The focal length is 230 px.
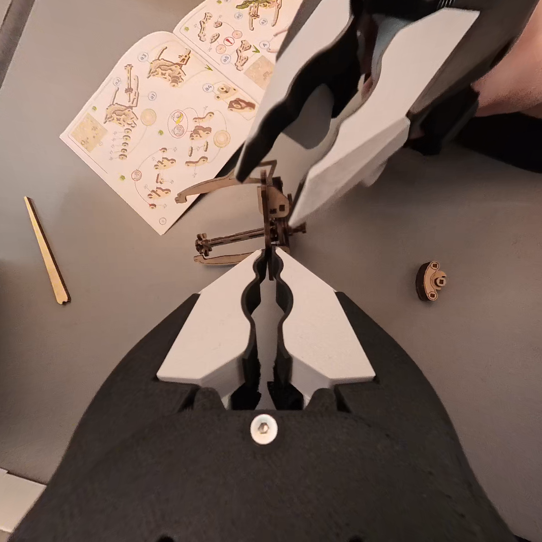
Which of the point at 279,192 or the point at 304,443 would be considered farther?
the point at 279,192

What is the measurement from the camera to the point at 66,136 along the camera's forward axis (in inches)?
8.39

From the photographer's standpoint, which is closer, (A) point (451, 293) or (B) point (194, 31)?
(A) point (451, 293)

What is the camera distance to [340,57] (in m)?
0.116

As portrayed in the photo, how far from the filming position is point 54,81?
221mm

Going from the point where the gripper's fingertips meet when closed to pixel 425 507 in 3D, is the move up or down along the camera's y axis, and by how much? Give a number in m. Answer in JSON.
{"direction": "down", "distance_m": 0.056}

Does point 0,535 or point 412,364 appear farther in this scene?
point 0,535

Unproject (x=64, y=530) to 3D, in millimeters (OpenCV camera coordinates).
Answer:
(-35, 43, 38)

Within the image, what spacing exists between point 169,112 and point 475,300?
308 mm

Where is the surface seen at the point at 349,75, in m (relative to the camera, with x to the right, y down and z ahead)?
(0.046, -0.114, 0.133)

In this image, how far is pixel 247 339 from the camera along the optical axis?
76 millimetres

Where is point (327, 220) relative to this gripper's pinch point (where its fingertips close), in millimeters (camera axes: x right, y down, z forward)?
(50, -30, 47)

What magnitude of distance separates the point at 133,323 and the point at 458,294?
0.272 m

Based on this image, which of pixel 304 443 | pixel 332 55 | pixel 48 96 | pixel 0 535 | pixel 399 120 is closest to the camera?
pixel 304 443

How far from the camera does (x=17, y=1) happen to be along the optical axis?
234 millimetres

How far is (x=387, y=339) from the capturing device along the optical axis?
0.075m

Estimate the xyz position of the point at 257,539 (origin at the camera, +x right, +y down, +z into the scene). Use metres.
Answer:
(-0.002, 0.044, 0.037)

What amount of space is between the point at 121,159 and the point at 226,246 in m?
0.127

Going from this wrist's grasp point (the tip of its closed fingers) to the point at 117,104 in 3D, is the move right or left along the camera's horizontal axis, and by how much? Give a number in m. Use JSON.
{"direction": "left", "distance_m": 0.141}

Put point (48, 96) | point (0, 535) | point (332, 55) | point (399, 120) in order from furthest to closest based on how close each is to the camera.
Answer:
point (48, 96)
point (0, 535)
point (332, 55)
point (399, 120)

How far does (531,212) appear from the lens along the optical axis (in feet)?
0.641

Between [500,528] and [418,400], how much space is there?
0.88 inches

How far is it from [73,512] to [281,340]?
0.056m

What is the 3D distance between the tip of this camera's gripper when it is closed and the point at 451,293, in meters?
0.158

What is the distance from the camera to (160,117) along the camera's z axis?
20.4 cm

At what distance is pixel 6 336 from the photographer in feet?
0.627

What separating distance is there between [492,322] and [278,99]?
230mm
